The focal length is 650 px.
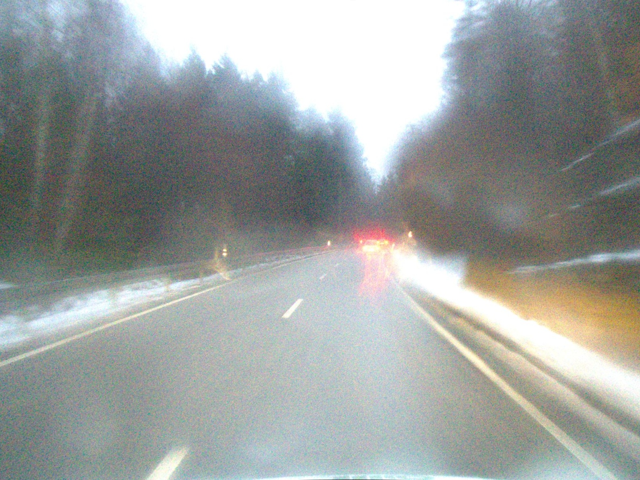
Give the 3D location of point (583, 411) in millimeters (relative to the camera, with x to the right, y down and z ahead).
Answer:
(2493, 1540, 6002)

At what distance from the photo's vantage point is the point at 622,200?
8367mm

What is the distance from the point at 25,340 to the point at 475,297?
31.8ft

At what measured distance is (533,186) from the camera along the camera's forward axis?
24.4m

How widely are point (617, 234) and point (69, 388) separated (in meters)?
6.95

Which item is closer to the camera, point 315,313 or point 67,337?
point 67,337

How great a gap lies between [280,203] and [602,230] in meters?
59.1

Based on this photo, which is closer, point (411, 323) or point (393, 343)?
point (393, 343)

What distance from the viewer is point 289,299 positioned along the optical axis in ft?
56.3

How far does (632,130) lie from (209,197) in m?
37.1

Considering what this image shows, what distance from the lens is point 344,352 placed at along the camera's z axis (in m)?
9.13

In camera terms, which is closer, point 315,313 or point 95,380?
point 95,380

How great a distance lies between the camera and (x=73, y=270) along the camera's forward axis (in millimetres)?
19750

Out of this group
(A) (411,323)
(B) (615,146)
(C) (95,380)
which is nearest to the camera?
(C) (95,380)

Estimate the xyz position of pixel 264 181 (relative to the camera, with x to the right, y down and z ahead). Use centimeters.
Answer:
(-500, -502, 5841)

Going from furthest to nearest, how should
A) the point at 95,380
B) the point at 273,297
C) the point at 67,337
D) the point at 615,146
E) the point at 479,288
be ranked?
the point at 273,297 → the point at 479,288 → the point at 67,337 → the point at 615,146 → the point at 95,380

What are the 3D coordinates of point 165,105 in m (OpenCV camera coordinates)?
(-9.01, -7.45, 38.01)

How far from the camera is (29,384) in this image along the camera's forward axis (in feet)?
24.0

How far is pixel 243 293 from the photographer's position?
18.8 metres

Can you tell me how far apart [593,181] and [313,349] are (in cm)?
521

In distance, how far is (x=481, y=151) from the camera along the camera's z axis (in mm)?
31376

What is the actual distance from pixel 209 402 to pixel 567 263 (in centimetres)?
577

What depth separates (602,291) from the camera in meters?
7.99
